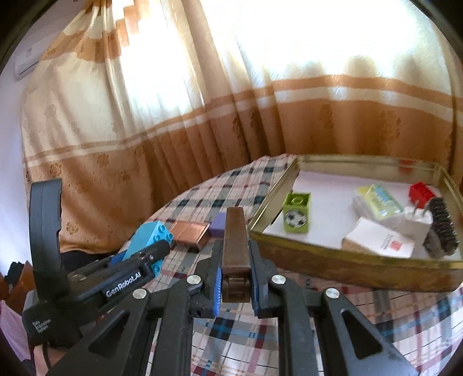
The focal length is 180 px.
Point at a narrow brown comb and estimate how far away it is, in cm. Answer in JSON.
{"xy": [236, 240], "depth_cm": 11.0}
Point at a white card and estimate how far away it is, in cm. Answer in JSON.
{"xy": [379, 241], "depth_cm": 12.9}
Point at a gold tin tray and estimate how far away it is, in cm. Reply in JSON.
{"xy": [347, 260], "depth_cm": 13.0}
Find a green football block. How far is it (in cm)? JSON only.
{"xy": [297, 214], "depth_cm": 20.3}
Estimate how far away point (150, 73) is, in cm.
67.0
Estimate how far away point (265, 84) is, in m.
0.438
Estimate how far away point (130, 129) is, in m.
0.995
